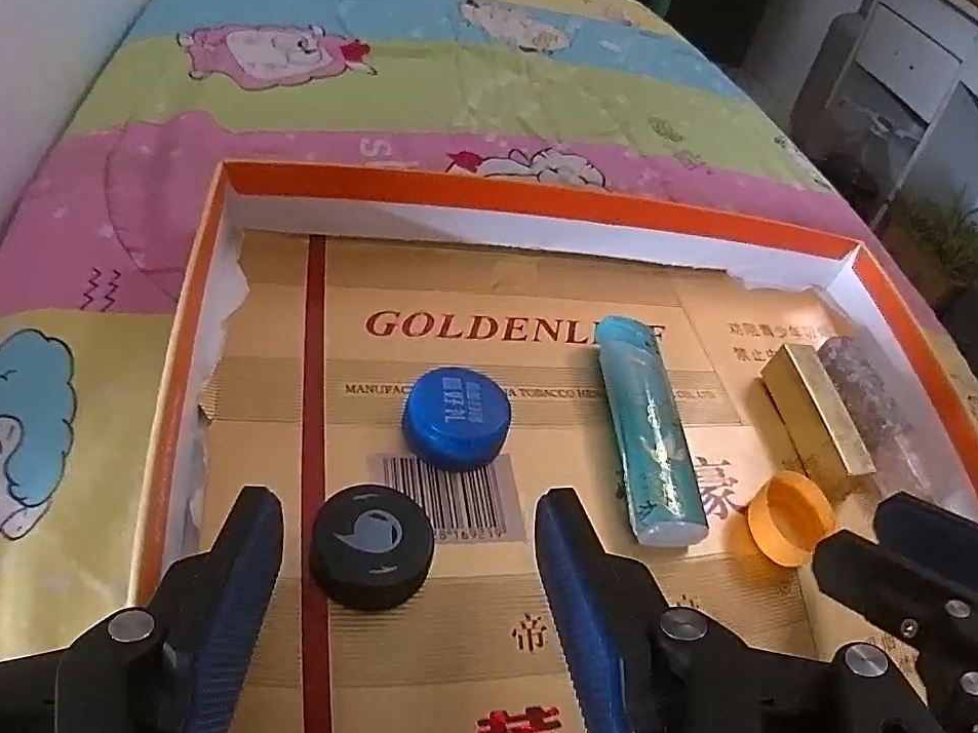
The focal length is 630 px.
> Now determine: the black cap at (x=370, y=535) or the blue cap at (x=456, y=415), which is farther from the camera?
blue cap
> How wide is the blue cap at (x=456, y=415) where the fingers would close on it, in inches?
1.1
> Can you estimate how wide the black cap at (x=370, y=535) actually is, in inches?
1.1
